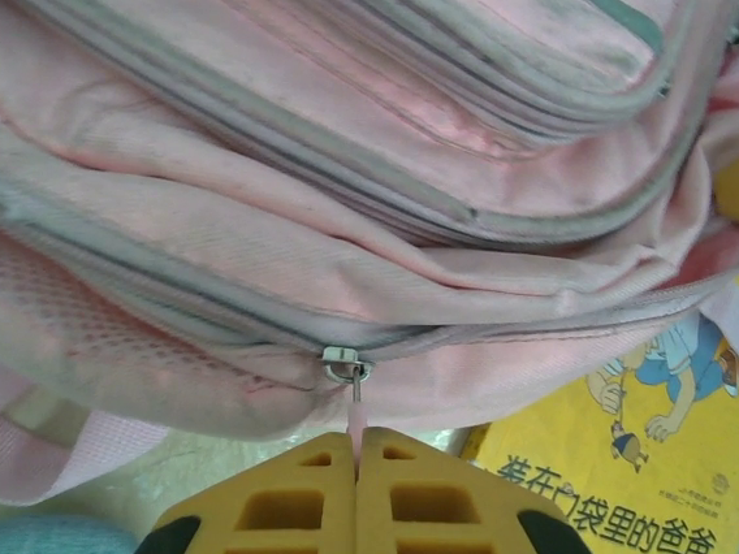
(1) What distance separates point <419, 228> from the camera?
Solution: around 114 millimetres
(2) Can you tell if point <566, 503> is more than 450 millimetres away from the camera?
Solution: no
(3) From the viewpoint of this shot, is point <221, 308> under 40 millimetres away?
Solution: no
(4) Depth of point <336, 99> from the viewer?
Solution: around 109 millimetres
